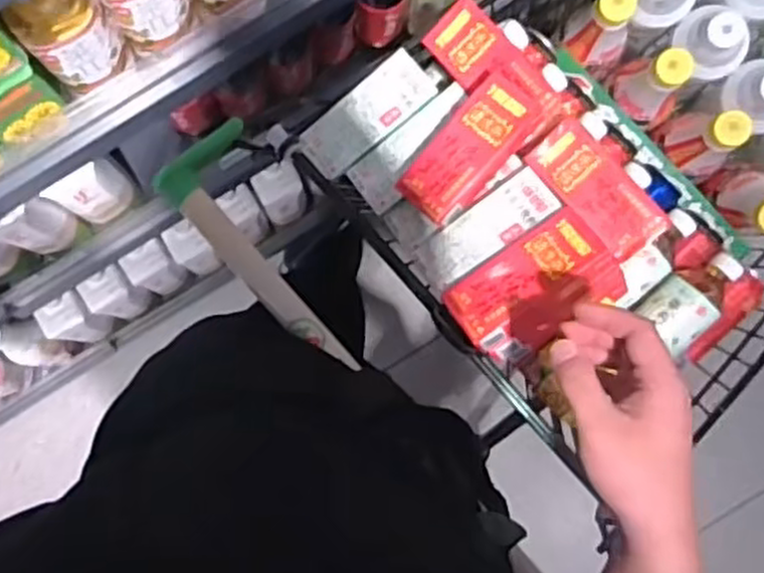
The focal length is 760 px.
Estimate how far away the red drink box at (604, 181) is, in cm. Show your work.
Edge pixels: (545, 136), (650, 245)
Real span ≈ 13.3 cm
Span in pixels = √((650 − 545)² + (245 − 136)²) = 151 px
Depth = focal length × real span / span in pixels = 760 × 13.3 / 151 = 66.9 cm
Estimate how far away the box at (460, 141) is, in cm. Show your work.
Edge pixels: (523, 89), (417, 209)
Real span ≈ 13.8 cm
Span in pixels = √((523 − 417)² + (209 − 89)²) = 160 px
Depth = focal length × real span / span in pixels = 760 × 13.8 / 160 = 65.5 cm
